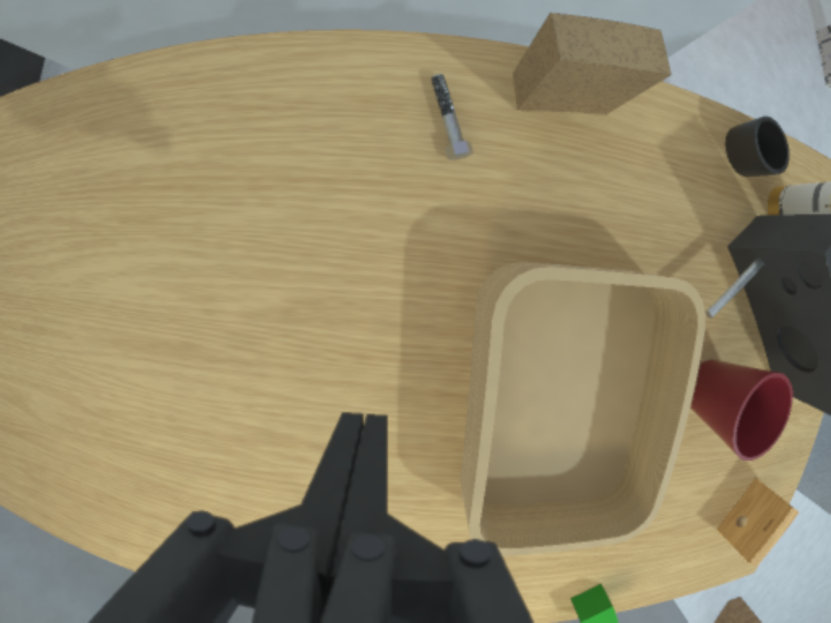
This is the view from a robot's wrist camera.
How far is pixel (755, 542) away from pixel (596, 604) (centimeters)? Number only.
18
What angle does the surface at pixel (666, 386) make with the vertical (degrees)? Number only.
0
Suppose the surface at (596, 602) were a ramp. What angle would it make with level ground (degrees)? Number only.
89
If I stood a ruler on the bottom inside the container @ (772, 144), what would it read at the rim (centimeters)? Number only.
4
